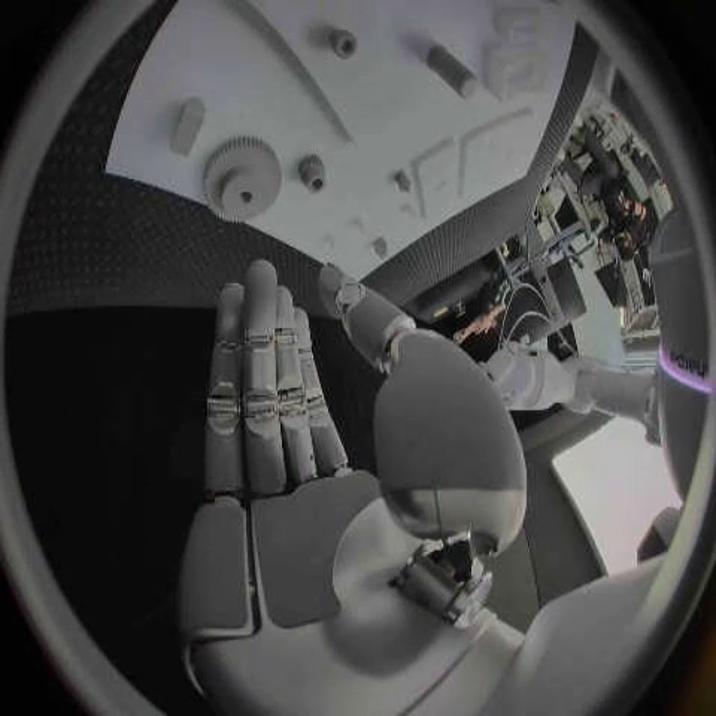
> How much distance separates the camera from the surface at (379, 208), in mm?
229 mm
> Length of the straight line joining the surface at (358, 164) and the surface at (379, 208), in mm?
74 mm
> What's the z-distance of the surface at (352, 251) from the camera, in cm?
29.6 cm
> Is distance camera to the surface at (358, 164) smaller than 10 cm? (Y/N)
N
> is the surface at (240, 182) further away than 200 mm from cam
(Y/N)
N
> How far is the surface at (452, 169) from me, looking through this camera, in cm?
19.1 cm
